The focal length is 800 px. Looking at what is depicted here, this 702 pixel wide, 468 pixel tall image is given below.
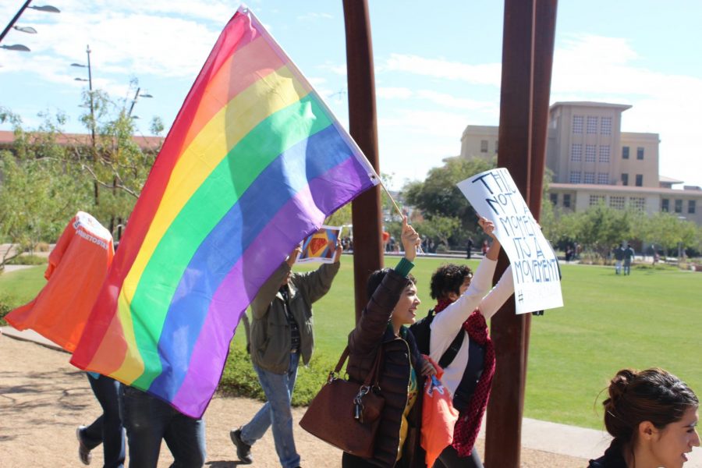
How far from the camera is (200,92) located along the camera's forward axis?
13.0ft

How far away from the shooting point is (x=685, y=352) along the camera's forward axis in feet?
44.9

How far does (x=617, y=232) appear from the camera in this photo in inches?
2618

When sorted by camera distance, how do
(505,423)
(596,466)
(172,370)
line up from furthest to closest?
1. (505,423)
2. (172,370)
3. (596,466)

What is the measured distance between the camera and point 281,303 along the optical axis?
5.82 metres

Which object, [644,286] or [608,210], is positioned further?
[608,210]

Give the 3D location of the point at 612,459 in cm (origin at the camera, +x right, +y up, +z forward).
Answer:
(92, -80, 283)

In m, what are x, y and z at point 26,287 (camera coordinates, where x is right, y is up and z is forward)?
(-9.44, -1.56, 23.42)

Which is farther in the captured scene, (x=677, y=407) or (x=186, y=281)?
(x=186, y=281)

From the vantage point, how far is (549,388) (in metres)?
10.4

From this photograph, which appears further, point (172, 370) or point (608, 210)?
point (608, 210)

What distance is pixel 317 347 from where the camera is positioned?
522 inches

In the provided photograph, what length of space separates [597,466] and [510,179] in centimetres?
195

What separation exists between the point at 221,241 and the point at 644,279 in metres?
36.5

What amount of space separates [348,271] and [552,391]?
25518 mm

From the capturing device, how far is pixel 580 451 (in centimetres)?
696

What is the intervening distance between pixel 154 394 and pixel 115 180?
1067cm

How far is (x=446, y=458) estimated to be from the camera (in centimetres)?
439

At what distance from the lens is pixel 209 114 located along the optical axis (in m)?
3.97

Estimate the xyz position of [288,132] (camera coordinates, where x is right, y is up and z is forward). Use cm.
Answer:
(-31, 51, 402)

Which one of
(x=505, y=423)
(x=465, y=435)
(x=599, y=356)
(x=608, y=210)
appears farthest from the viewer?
(x=608, y=210)

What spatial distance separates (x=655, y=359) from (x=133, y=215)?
11.1 m

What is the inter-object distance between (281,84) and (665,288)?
29.5m
